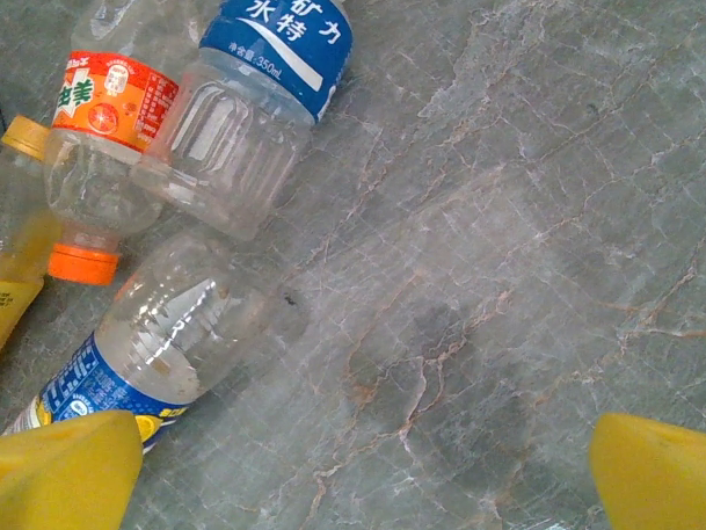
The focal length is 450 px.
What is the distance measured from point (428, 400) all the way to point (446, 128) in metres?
0.14

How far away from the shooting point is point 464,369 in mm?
222

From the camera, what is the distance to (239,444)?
238 millimetres

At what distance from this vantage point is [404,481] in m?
0.22

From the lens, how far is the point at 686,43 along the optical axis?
222 mm

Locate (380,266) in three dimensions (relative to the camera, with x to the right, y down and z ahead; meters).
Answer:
(0.015, 0.001, 0.237)

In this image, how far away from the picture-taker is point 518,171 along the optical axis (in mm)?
230

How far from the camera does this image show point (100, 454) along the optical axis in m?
0.08

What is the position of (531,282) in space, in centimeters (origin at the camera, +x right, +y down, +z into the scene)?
(8.8, 0.9, 22.1)

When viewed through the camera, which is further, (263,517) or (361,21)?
(361,21)

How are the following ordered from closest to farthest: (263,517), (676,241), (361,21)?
(676,241), (263,517), (361,21)

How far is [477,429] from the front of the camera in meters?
0.22

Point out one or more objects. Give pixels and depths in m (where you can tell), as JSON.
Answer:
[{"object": "bench", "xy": [510, 220], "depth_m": 0.227}, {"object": "orange-capped bottle", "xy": [99, 162], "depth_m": 0.221}, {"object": "clear bottle", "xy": [238, 139]}]

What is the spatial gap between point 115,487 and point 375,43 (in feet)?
0.80

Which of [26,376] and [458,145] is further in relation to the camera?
[26,376]

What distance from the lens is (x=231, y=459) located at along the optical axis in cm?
23.8

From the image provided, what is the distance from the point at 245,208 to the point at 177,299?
0.169 ft

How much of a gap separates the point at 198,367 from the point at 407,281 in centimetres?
10.8
